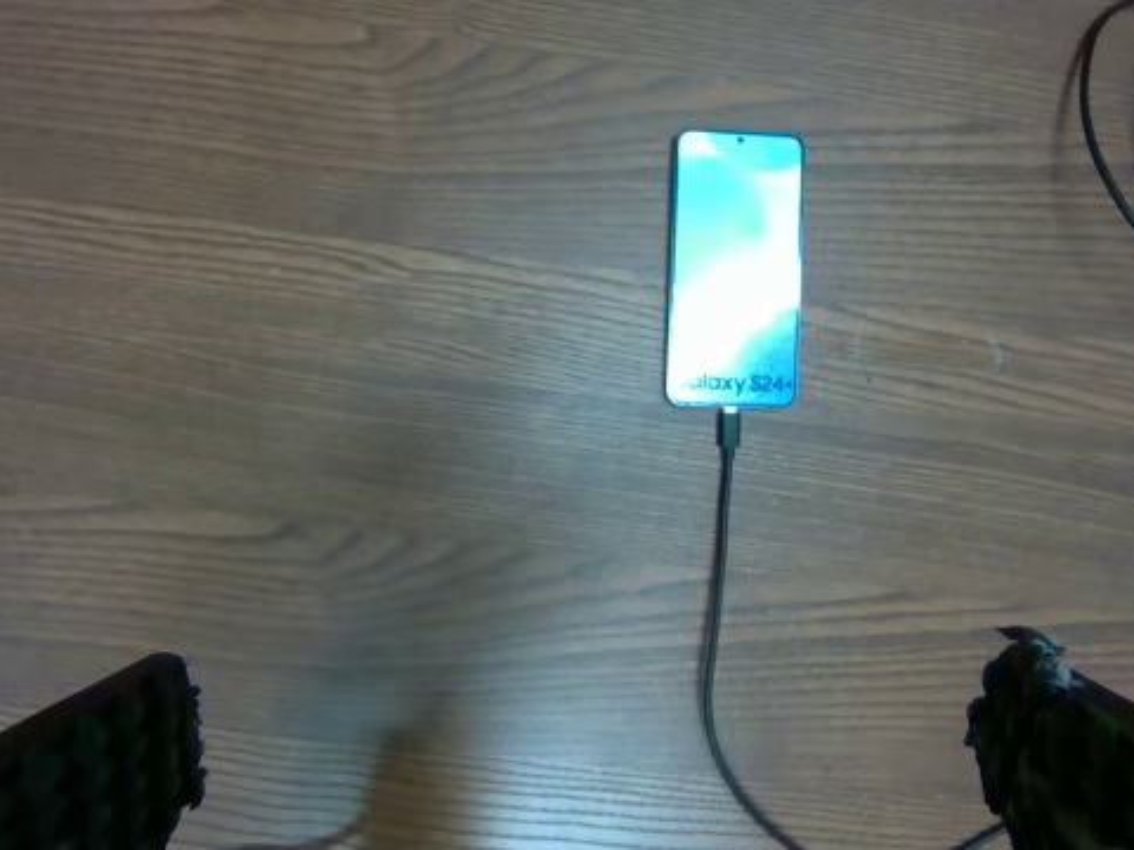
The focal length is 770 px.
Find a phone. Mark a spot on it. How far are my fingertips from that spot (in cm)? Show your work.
Where the fingertips would meet: at (558, 697), depth ≈ 9.5 cm
Phone: at (735, 197), depth ≈ 43.8 cm
Ahead = object depth − fingertip depth = 43.8 − 9.5 = 34.3 cm
Right of the fingertips ≈ 9.8 cm
Down from the fingertips ≈ -16.5 cm
Straight-line distance = √(ahead² + right² + down²) = √(34.3² + 9.8² + (-16.5)²) = 39.3 cm
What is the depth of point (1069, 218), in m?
0.460
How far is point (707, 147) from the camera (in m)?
0.437
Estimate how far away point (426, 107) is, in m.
0.434
